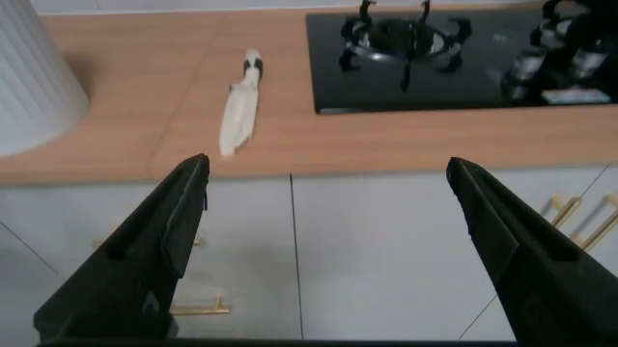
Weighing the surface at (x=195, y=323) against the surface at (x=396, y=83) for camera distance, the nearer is the surface at (x=396, y=83).
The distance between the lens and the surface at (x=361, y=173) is 14 inches.
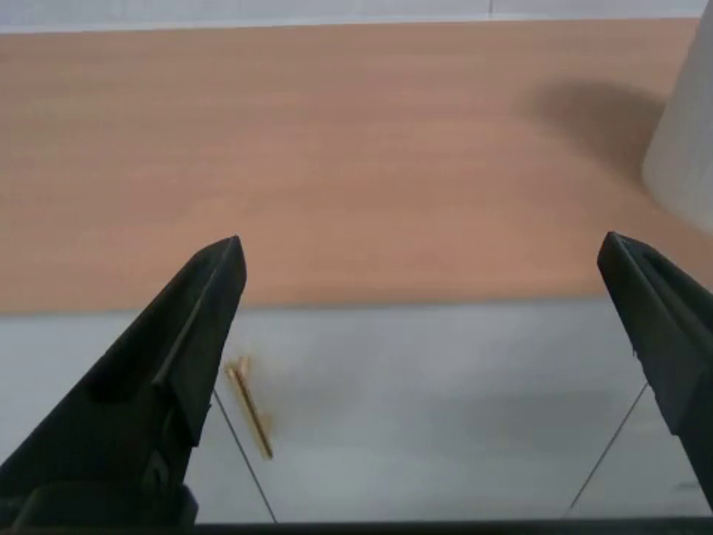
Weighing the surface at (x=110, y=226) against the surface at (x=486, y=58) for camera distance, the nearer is the surface at (x=110, y=226).
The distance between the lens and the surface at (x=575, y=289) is 12 inches.
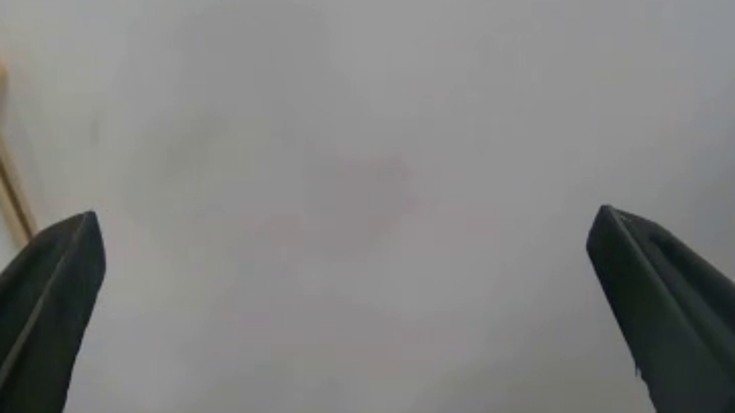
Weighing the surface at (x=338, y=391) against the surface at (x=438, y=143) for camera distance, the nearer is the surface at (x=438, y=143).
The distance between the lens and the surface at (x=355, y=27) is 10 inches.
